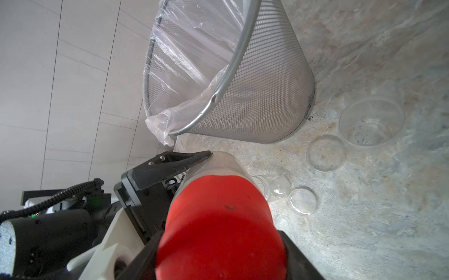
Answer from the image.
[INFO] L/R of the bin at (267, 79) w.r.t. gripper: right
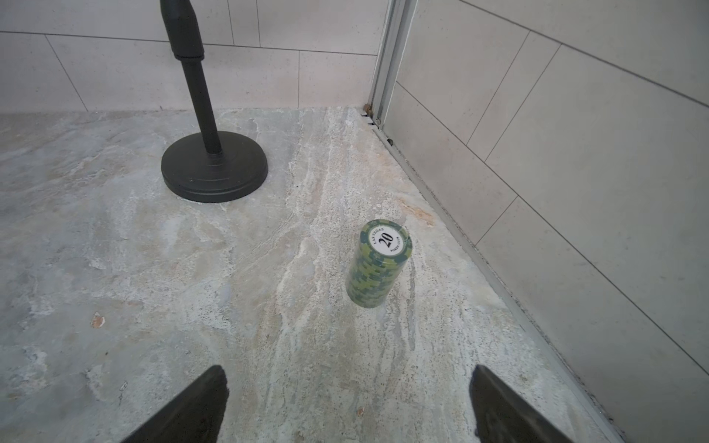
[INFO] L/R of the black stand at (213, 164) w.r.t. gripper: left
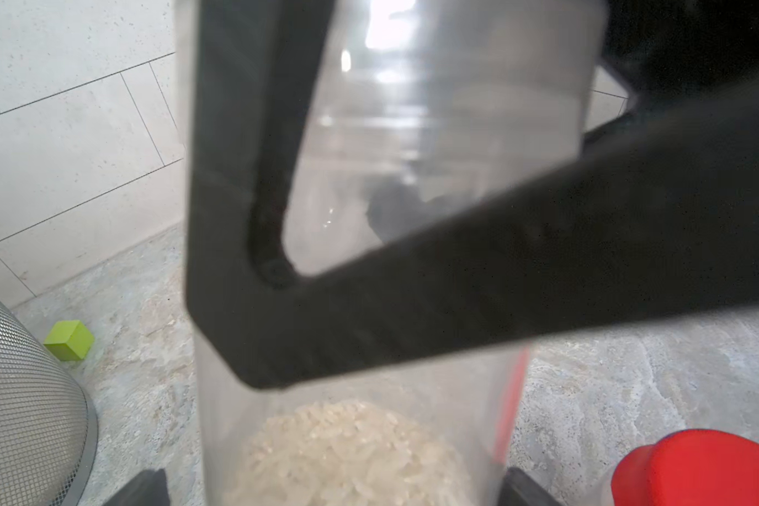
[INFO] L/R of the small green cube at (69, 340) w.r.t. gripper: left
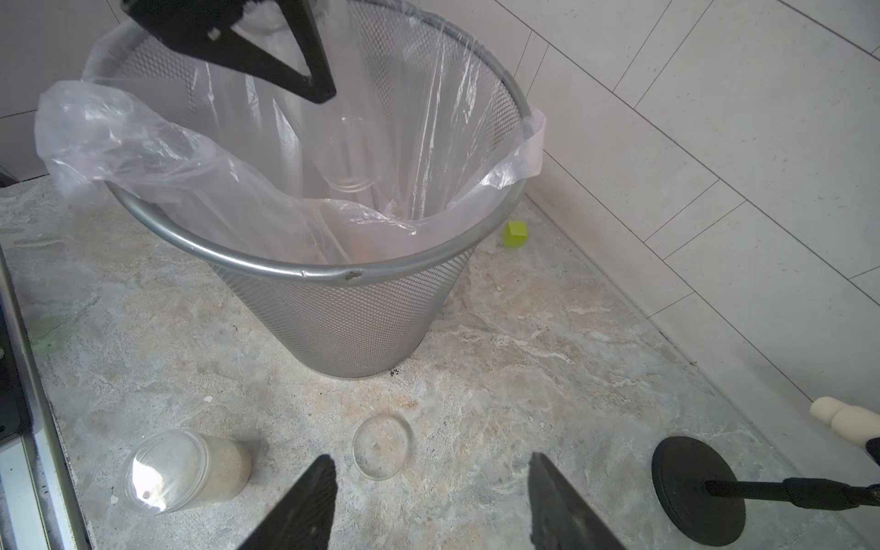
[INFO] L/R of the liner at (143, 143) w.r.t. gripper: left
